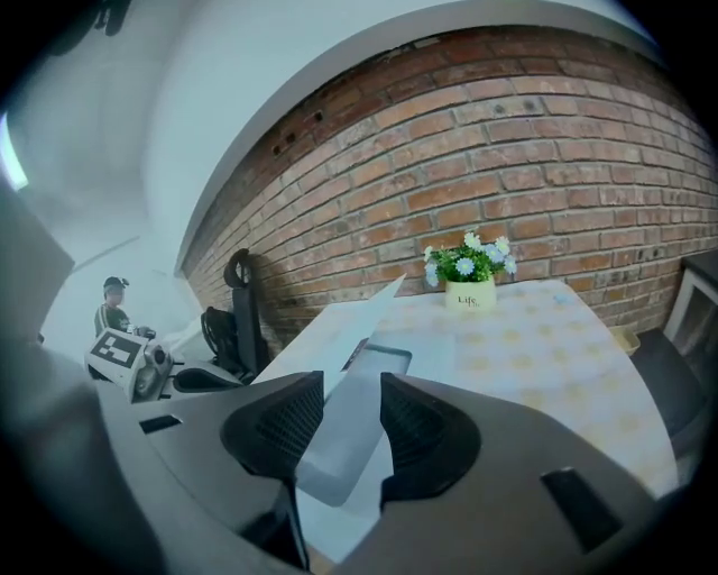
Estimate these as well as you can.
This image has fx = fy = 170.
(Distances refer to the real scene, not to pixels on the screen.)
**How far do you reckon point (240, 202) is from point (211, 294)?**
approximately 119 centimeters

**How far do you reckon point (223, 290) is from point (376, 434)?**
approximately 142 centimeters

**How far do you reckon point (415, 185) is from point (233, 370)?**
approximately 143 centimeters

